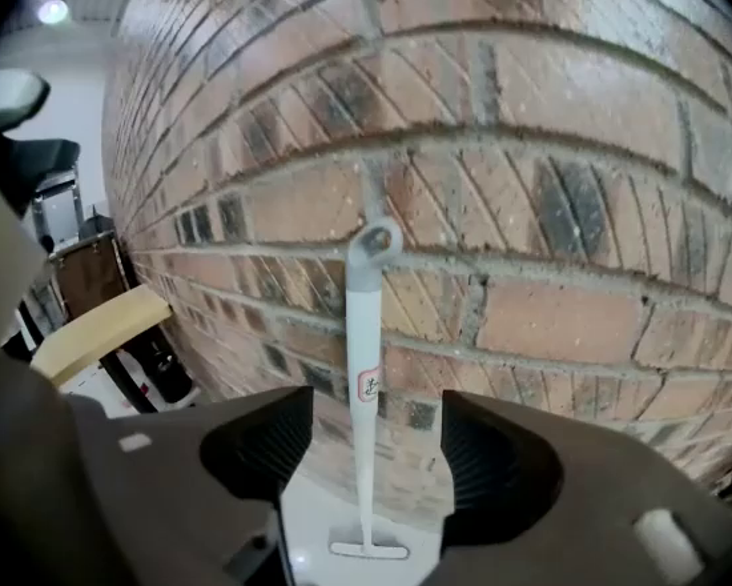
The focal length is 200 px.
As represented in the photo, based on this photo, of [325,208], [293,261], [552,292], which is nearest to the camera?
[552,292]

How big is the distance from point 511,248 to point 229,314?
12.74 inches

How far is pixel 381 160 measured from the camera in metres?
0.10

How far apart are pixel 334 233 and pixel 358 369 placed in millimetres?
90

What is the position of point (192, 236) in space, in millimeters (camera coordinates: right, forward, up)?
(-243, 227, 78)

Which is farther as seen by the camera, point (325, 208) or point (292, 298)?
point (292, 298)

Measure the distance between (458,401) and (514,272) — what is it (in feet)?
0.23

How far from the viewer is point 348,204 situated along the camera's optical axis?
0.12 meters

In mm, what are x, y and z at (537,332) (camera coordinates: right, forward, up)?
(100, 95, -23)

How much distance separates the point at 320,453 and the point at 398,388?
0.36 m

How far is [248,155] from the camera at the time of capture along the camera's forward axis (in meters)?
0.13

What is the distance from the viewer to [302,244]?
144 millimetres

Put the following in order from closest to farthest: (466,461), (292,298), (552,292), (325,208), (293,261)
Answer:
(466,461) < (552,292) < (325,208) < (293,261) < (292,298)

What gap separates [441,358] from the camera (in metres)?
0.13

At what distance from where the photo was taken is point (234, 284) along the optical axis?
0.709ft

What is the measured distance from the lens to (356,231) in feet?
0.40

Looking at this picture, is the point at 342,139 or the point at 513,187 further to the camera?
the point at 342,139

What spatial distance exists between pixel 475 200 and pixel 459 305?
5.9cm

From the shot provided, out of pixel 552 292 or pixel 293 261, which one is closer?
pixel 552 292

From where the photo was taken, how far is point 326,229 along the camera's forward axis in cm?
12.9

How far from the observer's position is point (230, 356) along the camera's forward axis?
33.7 centimetres

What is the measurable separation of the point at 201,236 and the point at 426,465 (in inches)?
16.38

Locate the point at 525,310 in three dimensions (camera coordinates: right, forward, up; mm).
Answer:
(89, 94, -10)
